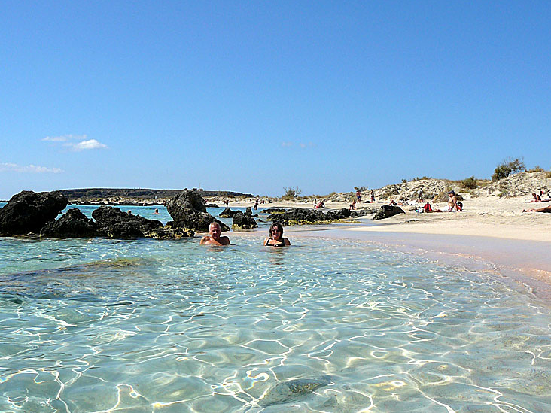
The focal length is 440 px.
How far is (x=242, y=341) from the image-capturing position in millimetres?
4669

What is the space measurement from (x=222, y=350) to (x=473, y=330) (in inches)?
111

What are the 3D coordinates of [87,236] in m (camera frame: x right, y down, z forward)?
(-7.43, 1.20, 17.03)

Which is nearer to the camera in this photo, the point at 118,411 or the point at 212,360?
the point at 118,411

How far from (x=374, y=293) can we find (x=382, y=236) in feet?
35.8

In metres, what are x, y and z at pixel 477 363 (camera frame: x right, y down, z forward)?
(1.82, 1.42, 3.96)

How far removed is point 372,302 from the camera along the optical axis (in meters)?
6.39

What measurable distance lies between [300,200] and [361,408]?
70.4 metres

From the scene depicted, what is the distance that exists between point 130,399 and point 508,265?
876 cm

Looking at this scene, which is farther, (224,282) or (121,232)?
(121,232)

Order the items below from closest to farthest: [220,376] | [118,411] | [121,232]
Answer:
[118,411] → [220,376] → [121,232]

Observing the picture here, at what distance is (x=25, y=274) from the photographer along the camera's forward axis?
8.93 meters

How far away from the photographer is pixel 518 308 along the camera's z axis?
5799mm

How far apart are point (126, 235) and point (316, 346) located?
47.3ft

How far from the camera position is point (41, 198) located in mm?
18343

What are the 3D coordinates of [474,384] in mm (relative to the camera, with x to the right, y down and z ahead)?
(1599, 1429, 3533)

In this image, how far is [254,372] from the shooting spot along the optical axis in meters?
3.83

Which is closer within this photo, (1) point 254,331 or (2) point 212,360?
(2) point 212,360

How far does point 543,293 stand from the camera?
6.67 meters

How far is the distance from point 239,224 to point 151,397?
68.4 ft

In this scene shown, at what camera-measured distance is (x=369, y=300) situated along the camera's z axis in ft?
21.3

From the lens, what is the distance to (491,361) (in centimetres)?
400

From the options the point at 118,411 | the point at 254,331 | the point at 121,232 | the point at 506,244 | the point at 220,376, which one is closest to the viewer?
the point at 118,411
